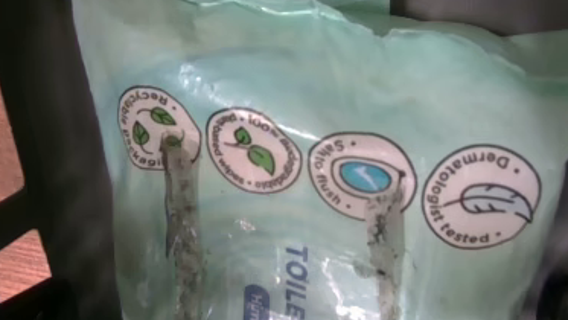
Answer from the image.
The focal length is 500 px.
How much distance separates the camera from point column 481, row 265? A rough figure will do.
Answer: about 68 mm
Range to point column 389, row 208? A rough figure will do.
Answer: about 67 mm
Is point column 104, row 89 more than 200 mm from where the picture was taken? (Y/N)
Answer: N
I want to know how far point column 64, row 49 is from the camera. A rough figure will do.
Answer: about 96 mm
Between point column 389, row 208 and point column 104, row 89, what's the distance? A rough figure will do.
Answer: about 45 mm
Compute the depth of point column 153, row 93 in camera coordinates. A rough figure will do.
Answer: about 71 mm
